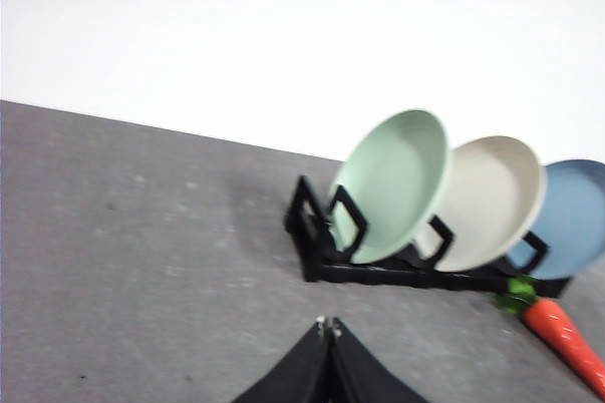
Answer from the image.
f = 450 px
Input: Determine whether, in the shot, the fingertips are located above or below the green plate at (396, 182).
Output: below
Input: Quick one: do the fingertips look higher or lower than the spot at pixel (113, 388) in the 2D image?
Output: higher
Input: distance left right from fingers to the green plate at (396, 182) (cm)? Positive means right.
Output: +8.3
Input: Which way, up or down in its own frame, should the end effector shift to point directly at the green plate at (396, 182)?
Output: down
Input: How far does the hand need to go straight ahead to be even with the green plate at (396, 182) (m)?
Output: 0.430
